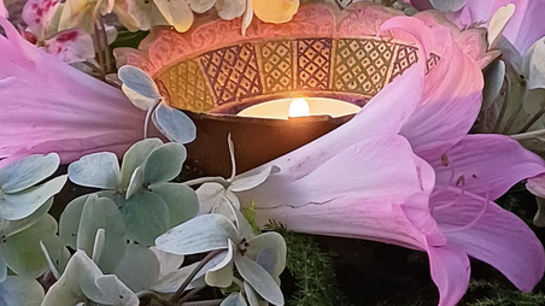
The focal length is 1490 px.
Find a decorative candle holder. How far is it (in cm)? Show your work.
Position in the image: (270, 74)
Opposite edges: (164, 95), (415, 47)
Span in pixels = √((415 − 164)² + (95 − 47)²) = 256 px
True span ≈ 8.9 cm
Depth = focal length × true span / span in pixels = 1490 × 8.9 / 256 = 51.8 cm
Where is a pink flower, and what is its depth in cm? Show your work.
Position in the image: (414, 176)
Opposite edges: (267, 164), (537, 239)
Span in pixels = √((537 − 267)² + (239 − 164)²) = 280 px
True span ≈ 7.8 cm
Depth = focal length × true span / span in pixels = 1490 × 7.8 / 280 = 41.5 cm
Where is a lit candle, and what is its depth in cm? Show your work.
Position in the image: (300, 109)
Opposite edges: (236, 113), (358, 106)
Span in pixels = √((358 − 236)² + (113 − 106)²) = 122 px
True span ≈ 4.2 cm
Depth = focal length × true span / span in pixels = 1490 × 4.2 / 122 = 51.3 cm
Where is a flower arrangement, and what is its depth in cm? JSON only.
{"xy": [344, 178], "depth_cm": 41.5}
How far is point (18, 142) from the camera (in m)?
0.431
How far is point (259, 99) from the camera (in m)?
0.527
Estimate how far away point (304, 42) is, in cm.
52.5
